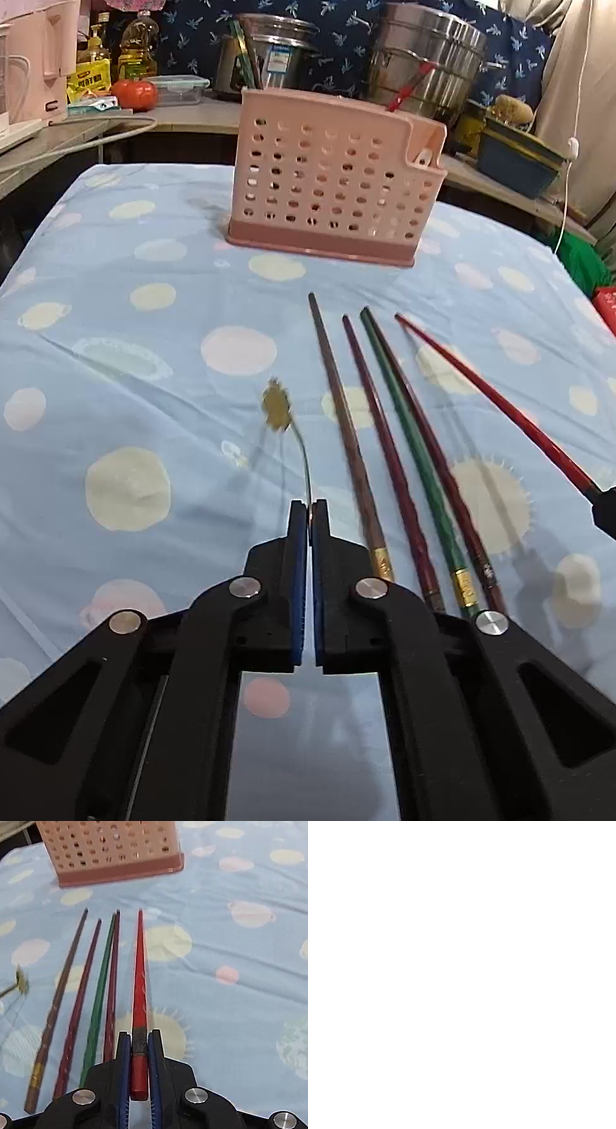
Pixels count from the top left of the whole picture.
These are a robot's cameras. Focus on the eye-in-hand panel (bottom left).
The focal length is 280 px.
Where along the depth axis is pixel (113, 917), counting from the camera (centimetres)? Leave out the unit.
30.9

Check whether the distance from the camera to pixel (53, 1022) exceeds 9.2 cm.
Yes.

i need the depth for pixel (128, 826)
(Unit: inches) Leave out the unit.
12.7

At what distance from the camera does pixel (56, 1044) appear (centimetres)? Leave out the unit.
21.2

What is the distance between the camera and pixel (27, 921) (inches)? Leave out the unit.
13.8

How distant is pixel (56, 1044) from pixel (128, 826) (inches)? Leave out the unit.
10.5

